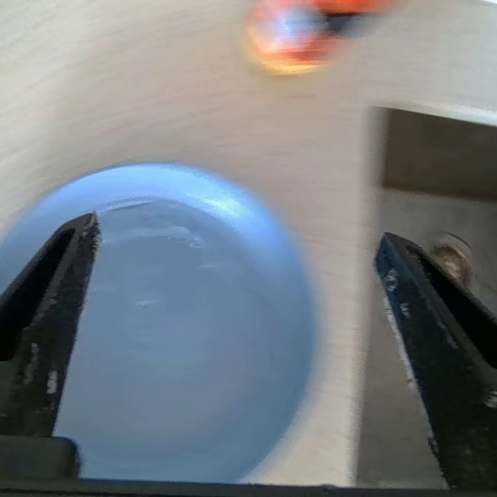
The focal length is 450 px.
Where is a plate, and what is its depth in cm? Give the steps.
Pixel: (181, 331)
Opposite edges: (68, 183), (259, 463)
Size in pixels = sqrt((259 - 68)^2 + (463 - 183)^2) = 339 px
Real size ≈ 20.2 cm
Distance from the camera = focal length * real size / size in pixels = 450 * 20.2 / 339 = 26.8 cm
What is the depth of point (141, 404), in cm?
27.8
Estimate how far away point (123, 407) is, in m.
0.27
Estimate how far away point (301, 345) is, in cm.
29.4
